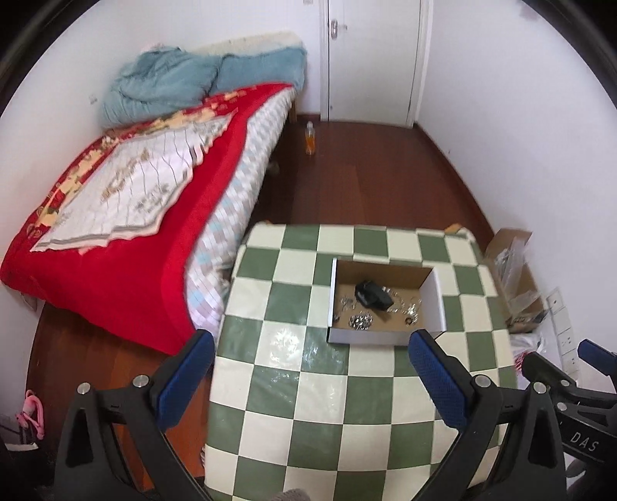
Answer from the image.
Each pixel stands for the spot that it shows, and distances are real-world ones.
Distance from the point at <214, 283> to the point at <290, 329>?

17.7 cm

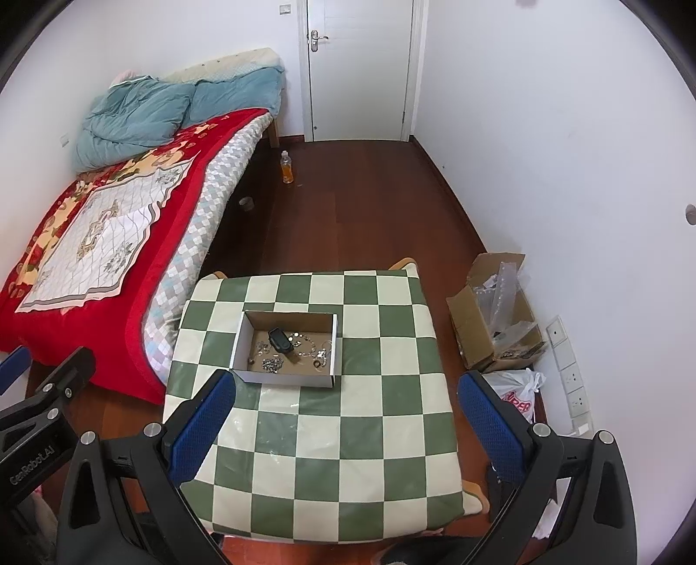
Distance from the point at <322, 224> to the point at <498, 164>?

94.5 cm

